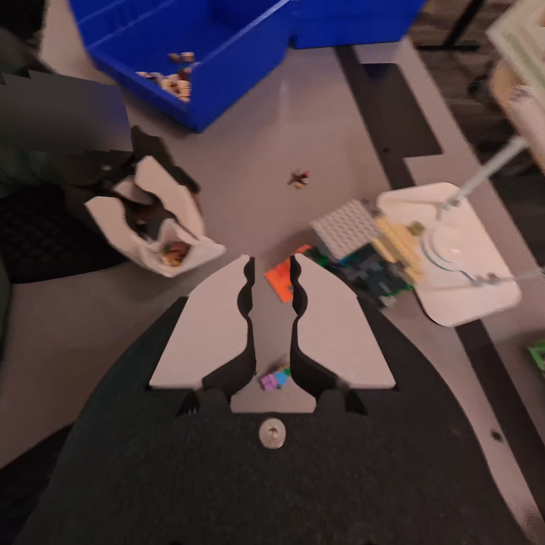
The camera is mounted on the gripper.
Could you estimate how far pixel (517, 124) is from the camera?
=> 9.0 inches
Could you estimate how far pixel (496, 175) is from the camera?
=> 56.1 inches
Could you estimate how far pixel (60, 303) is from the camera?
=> 11.0 inches
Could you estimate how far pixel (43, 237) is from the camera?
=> 11.2 inches
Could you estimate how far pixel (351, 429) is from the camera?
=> 2.0 inches
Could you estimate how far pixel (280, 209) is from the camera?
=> 14.1 inches
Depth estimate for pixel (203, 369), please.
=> 2.6 inches
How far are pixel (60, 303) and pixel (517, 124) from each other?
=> 21.3 inches
